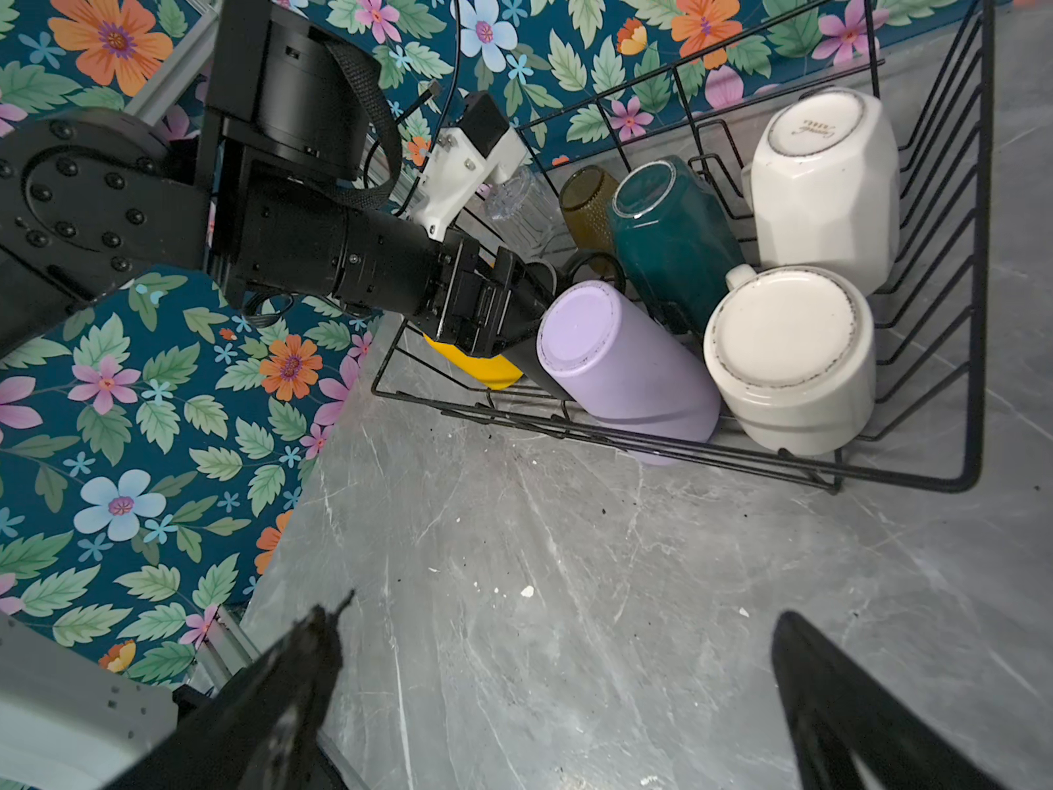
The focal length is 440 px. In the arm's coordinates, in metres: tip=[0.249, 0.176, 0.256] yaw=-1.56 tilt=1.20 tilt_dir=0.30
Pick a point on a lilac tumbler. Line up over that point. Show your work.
Lilac tumbler: pixel (626, 369)
Going straight down, the gripper lands at: (793, 692)
Error right in the picture ≈ -0.016 m
Error up in the picture ≈ 0.140 m
Picture right, in the arm's axes = (cos(yaw), sin(yaw)) = (cos(-1.56), sin(-1.56)) = (0.011, -1.000)
Picture up, in the arm's axes = (-sin(yaw), cos(yaw)) = (1.000, 0.011)
Move = error right × picture right + error up × picture up = -0.016 × (0.011, -1.000) + 0.140 × (1.000, 0.011) = (0.140, 0.018) m
New position = tip + move = (0.249, 0.176) + (0.140, 0.018) = (0.389, 0.194) m
Length of the move = √(0.140² + 0.018²) = 0.141 m
Lined up before the move (within 0.02 m)? 0.141 ≥ 0.02, so no
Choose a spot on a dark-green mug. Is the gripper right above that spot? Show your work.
Dark-green mug: pixel (674, 239)
Going straight down, the gripper lands at: (793, 692)
Error right in the picture ≈ 0.025 m, ignoring height (the point only appears left of the landing spot because of the viewpoint)
Error up in the picture ≈ 0.231 m
Picture right, in the arm's axes = (cos(yaw), sin(yaw)) = (cos(-1.56), sin(-1.56)) = (0.011, -1.000)
Picture up, in the arm's axes = (-sin(yaw), cos(yaw)) = (1.000, 0.011)
Move = error right × picture right + error up × picture up = 0.025 × (0.011, -1.000) + 0.231 × (1.000, 0.011) = (0.231, -0.022) m
New position = tip + move = (0.249, 0.176) + (0.231, -0.022) = (0.480, 0.154) m
Length of the move = √(0.231² + (-0.022)²) = 0.232 m
Lined up (within 0.02 m)? 0.232 ≥ 0.02, so no
